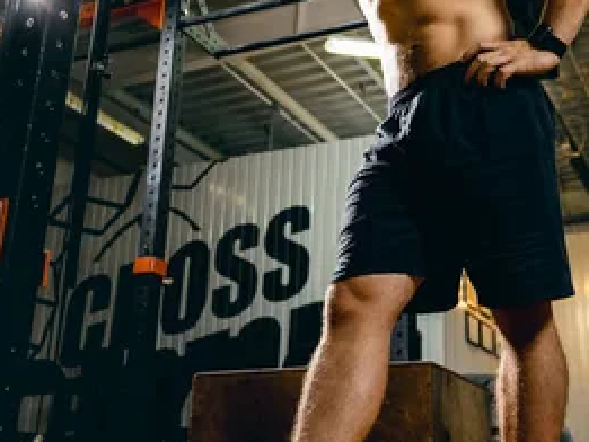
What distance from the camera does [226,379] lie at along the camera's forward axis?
117 inches

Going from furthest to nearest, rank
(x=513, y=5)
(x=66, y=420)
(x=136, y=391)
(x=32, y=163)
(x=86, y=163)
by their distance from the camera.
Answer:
(x=66, y=420) > (x=513, y=5) > (x=86, y=163) > (x=136, y=391) > (x=32, y=163)

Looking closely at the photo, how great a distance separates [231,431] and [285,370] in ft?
0.88

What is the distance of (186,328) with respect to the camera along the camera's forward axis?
25.9ft

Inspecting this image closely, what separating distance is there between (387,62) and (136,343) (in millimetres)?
2394

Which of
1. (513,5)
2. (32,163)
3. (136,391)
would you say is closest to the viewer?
(32,163)

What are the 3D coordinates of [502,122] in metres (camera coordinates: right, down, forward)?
(0.40, -0.19, 1.53)

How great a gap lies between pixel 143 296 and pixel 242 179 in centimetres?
440

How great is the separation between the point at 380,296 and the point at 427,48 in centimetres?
51

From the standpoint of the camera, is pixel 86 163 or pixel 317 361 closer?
pixel 317 361

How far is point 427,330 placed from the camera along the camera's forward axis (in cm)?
730

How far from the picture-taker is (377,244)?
1.53 meters

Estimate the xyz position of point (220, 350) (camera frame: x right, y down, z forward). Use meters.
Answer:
(-0.65, 1.15, 7.52)

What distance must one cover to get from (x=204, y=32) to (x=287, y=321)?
362cm

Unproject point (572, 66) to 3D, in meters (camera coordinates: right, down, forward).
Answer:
(2.81, -1.56, 8.00)

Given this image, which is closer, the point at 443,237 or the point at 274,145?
the point at 443,237

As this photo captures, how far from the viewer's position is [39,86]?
137cm

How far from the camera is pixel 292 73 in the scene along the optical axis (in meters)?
8.63

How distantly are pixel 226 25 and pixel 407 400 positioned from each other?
550cm

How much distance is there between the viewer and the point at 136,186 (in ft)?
29.0

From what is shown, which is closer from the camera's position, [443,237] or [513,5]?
[443,237]

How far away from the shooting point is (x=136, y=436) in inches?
155

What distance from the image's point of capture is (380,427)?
2.69 m
